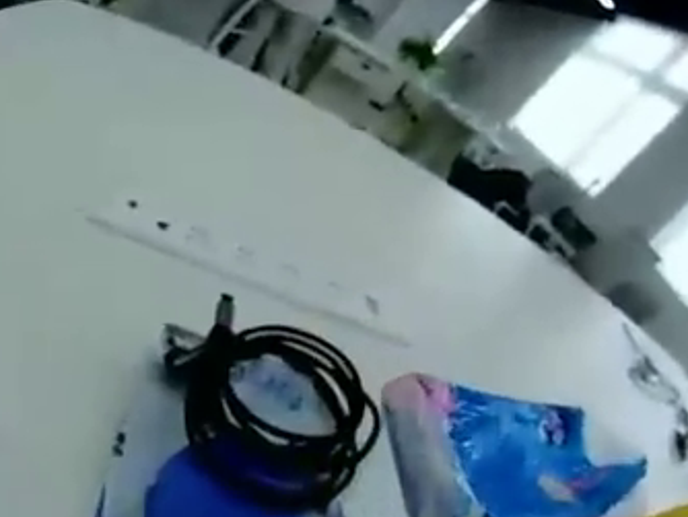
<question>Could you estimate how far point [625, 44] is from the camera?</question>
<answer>About 3.00 m.</answer>
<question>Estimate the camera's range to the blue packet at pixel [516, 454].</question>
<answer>0.15 m, roughly.</answer>
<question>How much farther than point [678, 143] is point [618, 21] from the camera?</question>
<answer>Point [618, 21] is 0.95 m farther back.</answer>
